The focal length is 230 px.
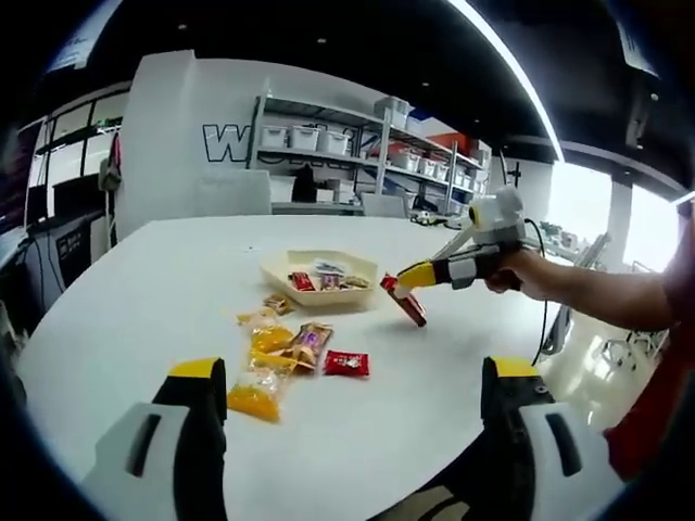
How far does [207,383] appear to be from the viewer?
69mm

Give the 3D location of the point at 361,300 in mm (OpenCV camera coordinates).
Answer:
(14, 62, 357)

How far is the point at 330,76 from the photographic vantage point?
2.44 meters

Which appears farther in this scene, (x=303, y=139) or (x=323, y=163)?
(x=323, y=163)

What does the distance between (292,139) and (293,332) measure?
2258 millimetres

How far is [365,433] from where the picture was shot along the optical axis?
149 mm

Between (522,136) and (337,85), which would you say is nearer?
(337,85)

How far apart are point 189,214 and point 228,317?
2.55 meters

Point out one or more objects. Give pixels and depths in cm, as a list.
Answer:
- beige hexagonal tray [318,293]: 31.7 cm
- small red packet [345,363]: 22.0 cm

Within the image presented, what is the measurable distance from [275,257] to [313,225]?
551mm

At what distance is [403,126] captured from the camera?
8.837 ft

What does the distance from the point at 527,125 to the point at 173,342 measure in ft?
17.40

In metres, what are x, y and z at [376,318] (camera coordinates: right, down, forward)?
(0.036, 0.086, 0.332)

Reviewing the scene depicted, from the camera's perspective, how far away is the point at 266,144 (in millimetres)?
1938

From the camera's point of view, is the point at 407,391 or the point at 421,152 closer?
the point at 407,391

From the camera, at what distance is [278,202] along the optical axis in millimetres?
2396

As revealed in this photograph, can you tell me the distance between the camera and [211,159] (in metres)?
2.08

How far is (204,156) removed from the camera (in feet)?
6.62
